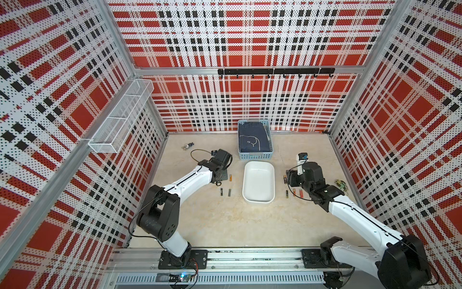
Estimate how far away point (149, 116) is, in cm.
110.0
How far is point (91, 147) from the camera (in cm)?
62.4
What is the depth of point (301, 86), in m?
1.02
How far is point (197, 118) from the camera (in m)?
1.21
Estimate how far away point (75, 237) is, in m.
0.60
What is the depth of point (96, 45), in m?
0.70
